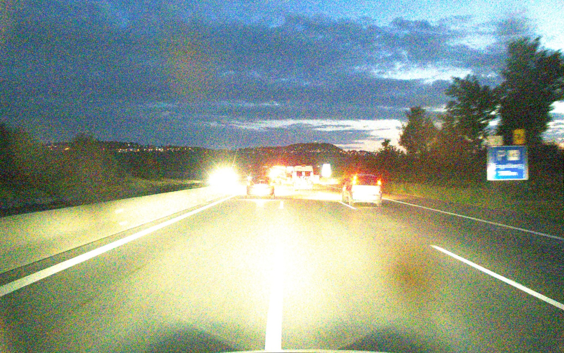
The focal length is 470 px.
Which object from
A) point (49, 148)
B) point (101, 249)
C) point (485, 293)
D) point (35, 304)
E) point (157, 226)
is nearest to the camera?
point (35, 304)

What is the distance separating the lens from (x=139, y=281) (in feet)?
21.9

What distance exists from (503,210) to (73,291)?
21091 millimetres

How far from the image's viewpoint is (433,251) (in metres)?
9.84

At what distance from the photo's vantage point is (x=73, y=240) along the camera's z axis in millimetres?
9635

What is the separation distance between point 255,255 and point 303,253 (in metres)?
1.00

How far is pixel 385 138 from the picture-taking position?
7727 cm

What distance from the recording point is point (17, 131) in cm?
4971

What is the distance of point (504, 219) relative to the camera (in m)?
17.9

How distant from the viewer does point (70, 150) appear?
6896 centimetres

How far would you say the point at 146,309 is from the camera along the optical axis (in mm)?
5377

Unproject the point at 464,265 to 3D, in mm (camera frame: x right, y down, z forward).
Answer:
(3141, 1539, 8378)

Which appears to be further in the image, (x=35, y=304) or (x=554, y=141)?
(x=554, y=141)

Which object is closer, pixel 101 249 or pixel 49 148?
pixel 101 249

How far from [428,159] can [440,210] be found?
96.6 feet

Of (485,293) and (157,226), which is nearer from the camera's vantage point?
(485,293)

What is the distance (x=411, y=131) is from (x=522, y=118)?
2774cm

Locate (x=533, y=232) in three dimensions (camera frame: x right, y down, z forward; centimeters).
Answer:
(703, 159, 1352)

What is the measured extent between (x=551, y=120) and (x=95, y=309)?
36397mm

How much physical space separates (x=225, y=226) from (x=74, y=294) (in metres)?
8.19

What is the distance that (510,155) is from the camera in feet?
95.4

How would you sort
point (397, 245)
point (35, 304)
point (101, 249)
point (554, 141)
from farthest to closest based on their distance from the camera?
point (554, 141) > point (397, 245) > point (101, 249) > point (35, 304)

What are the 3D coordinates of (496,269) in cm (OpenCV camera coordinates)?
(353, 152, 796)
